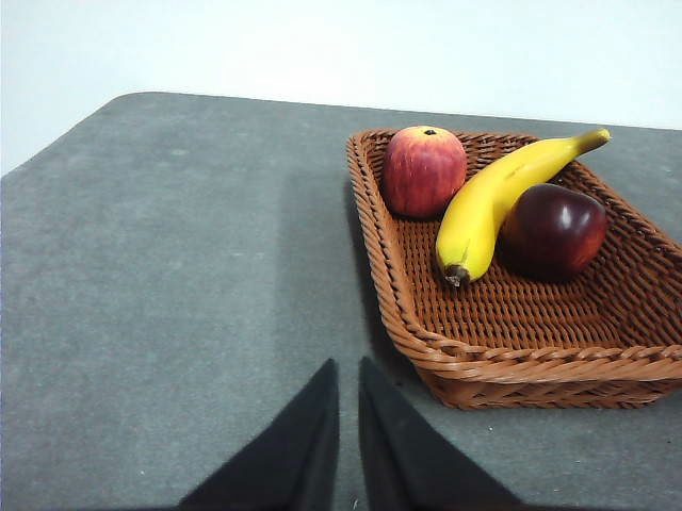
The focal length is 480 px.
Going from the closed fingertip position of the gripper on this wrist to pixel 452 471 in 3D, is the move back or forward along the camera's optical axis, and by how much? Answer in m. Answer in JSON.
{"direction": "back", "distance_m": 0.050}

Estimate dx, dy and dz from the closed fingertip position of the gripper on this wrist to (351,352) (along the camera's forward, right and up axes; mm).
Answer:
(162, 0, -28)

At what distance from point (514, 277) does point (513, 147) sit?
15.5cm

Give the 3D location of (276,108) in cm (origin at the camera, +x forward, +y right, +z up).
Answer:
(66.3, -9.9, 20.3)

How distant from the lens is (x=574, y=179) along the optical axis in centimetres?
39.6

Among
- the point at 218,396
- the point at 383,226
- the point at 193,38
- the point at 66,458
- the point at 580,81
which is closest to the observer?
the point at 66,458

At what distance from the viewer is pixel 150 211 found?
40.2 cm

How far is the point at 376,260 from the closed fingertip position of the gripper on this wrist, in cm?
14.4

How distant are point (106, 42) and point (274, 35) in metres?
0.215

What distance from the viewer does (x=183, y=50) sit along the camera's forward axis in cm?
63.9

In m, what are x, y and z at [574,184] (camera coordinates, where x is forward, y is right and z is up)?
(0.392, 0.182, 0.057)

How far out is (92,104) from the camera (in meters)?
0.669

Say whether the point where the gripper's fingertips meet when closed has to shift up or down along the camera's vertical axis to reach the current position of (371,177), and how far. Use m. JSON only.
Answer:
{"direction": "up", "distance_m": 0.089}

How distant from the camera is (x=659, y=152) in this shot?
24.97 inches

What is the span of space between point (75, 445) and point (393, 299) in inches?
6.35

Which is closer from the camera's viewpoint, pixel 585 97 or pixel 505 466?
pixel 505 466

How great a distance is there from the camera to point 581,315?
1.046 ft

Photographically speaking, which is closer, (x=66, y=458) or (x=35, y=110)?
(x=66, y=458)

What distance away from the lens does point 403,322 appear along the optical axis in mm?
224

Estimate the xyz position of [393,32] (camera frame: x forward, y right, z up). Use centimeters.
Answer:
(64.4, 5.9, 29.7)

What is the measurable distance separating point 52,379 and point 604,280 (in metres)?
0.340

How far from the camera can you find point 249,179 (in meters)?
0.469

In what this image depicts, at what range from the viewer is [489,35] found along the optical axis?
0.653m

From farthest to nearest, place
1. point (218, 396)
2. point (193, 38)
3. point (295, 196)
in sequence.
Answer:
point (193, 38) → point (295, 196) → point (218, 396)

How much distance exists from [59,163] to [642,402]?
508mm

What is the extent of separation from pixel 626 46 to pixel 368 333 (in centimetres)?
62.3
